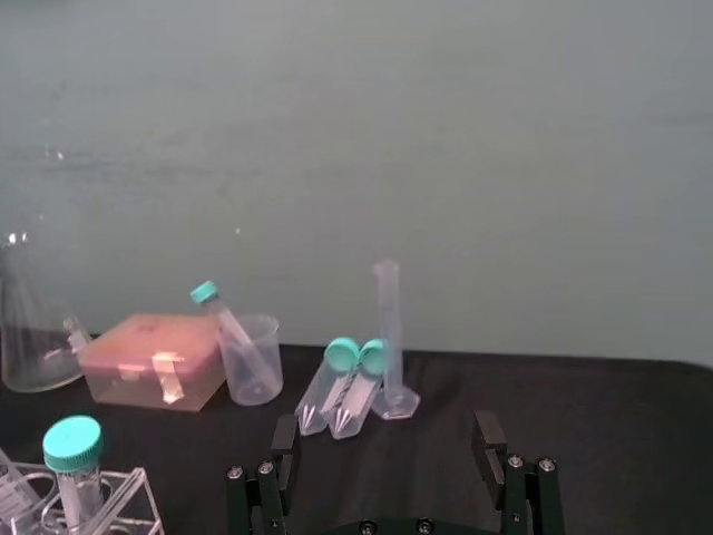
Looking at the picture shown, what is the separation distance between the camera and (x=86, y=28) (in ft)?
2.212

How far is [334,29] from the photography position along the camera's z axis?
0.603 meters

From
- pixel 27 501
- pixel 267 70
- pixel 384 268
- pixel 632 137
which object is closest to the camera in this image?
pixel 27 501

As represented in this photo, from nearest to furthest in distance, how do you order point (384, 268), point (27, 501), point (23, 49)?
point (27, 501) → point (384, 268) → point (23, 49)

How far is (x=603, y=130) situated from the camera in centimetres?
58.1

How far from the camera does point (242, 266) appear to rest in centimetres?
77.6

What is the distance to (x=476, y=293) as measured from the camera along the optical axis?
0.701m

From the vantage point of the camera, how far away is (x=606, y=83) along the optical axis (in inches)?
22.04

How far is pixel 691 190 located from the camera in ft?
1.918

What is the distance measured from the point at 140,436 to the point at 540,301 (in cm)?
57.2

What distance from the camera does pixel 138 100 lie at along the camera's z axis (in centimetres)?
70.0

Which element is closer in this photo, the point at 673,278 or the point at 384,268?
the point at 384,268

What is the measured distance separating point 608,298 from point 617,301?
1.4 centimetres

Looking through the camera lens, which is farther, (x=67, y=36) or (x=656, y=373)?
(x=67, y=36)

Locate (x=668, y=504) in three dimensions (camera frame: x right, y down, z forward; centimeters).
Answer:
(20.2, 15.1, 28.6)

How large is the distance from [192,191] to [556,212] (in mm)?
581

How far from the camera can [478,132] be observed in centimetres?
61.4

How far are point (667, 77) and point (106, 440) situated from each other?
736 millimetres

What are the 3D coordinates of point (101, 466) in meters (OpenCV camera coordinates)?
(-0.204, 0.151, 0.342)

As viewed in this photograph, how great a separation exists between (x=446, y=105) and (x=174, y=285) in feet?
1.887

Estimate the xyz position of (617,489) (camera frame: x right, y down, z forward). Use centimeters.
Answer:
(17.6, 14.8, 29.8)

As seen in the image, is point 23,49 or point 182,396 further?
point 23,49

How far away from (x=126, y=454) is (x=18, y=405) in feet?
0.520
